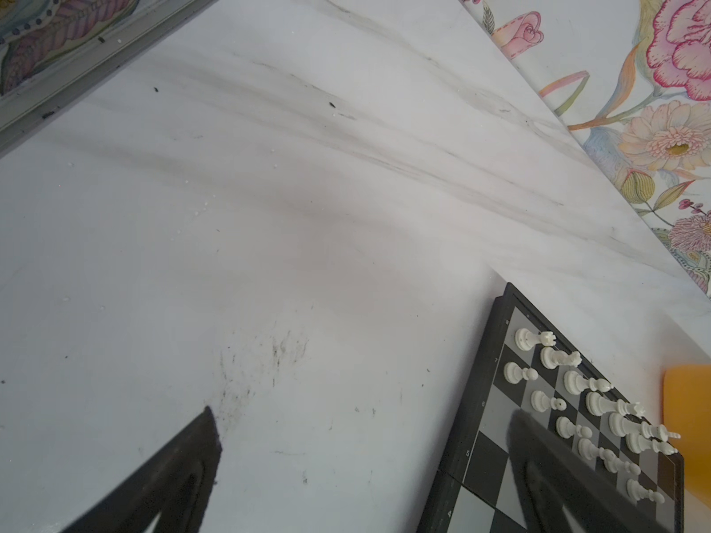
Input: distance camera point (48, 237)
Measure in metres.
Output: Its depth is about 0.160 m.
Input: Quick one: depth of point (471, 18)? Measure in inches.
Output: 14.7 in, roughly.
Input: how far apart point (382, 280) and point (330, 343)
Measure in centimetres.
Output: About 6.2 cm, straight-line.
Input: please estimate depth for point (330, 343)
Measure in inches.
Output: About 8.4 in.
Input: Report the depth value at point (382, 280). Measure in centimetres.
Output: 24.0 cm or so.
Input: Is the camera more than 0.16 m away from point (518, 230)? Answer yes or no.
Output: yes
